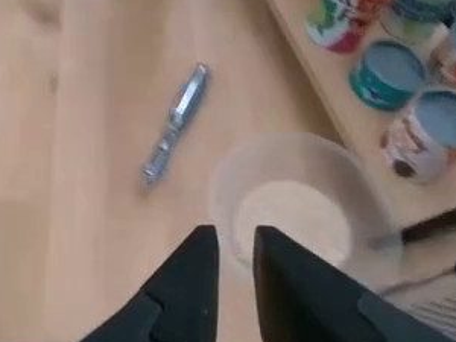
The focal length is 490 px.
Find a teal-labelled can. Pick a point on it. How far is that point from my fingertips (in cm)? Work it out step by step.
Where the fingertips would meet: pixel (232, 245), depth ≈ 10.9 cm
Teal-labelled can: pixel (388, 76), depth ≈ 44.9 cm
Ahead = object depth - fingertip depth = 44.9 - 10.9 = 34.0 cm
Right of the fingertips ≈ 17.6 cm
Down from the fingertips ≈ -9.6 cm
Straight-line distance = √(ahead² + right² + down²) = √(34.0² + 17.6² + (-9.6)²) = 39.5 cm
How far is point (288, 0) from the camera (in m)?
0.530
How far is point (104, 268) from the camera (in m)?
0.383
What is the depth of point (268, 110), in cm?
50.2
